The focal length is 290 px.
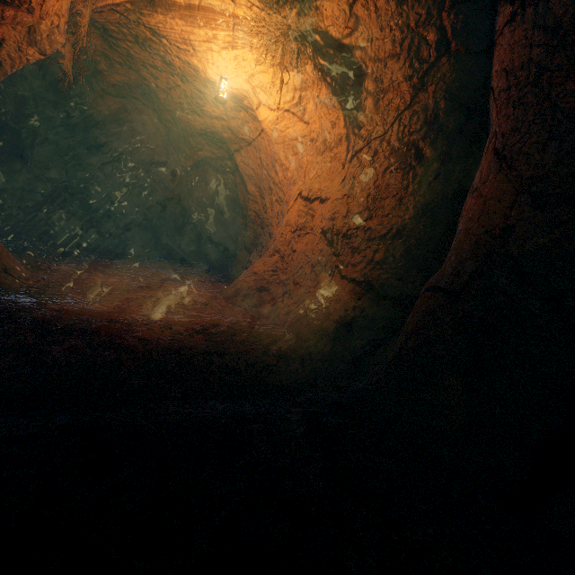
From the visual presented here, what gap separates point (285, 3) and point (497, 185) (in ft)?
13.9

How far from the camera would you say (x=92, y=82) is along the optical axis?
290 inches

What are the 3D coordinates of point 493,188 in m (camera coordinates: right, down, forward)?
(1.92, -0.92, 2.68)

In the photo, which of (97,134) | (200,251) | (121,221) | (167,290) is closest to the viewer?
(167,290)

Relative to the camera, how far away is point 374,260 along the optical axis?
3.66 m

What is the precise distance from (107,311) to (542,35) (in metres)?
5.20

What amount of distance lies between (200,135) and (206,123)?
0.56 m

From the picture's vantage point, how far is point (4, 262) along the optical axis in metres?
4.01

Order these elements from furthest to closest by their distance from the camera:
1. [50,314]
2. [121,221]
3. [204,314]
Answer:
[121,221] → [204,314] → [50,314]

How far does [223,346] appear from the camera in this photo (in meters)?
3.16

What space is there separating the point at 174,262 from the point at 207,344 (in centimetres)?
695

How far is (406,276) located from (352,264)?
2.48 feet

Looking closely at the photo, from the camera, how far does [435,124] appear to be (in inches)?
132

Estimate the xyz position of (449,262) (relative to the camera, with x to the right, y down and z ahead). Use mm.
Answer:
(1655, -252, 2934)

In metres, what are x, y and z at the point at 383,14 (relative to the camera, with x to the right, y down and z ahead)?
(1.17, -3.33, 3.52)

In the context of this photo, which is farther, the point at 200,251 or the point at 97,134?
the point at 200,251

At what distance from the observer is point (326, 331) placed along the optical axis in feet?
11.6

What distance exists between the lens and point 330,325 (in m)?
3.56

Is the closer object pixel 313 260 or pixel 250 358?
pixel 250 358

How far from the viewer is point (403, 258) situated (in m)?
3.49

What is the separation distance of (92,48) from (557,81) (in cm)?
642

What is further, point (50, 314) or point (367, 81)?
point (367, 81)

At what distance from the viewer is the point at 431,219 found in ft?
11.2
